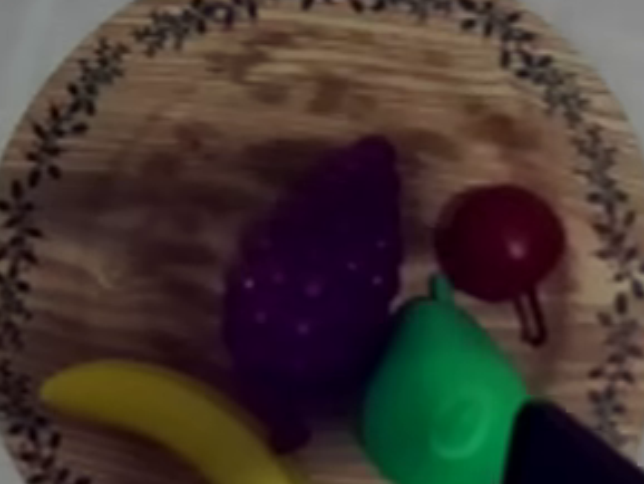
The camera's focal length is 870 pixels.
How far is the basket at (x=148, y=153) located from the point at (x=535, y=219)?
No basket in view, so I can't say.
